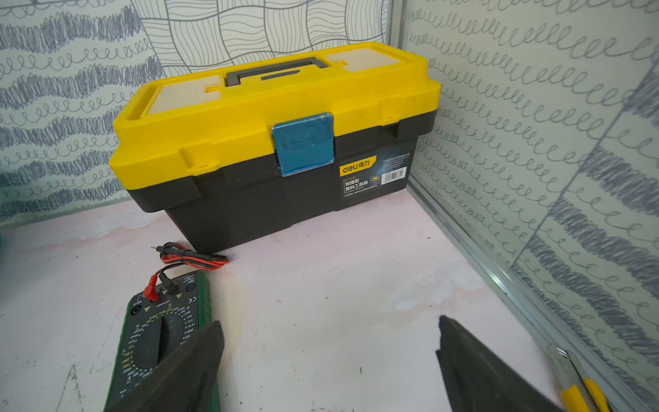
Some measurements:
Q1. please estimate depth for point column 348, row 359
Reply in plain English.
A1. I'd say 22.1 cm.

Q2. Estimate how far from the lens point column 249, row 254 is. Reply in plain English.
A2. About 31.6 cm.

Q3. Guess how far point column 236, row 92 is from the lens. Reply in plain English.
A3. Its depth is about 23.7 cm.

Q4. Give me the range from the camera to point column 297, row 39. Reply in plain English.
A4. 38.9 cm.

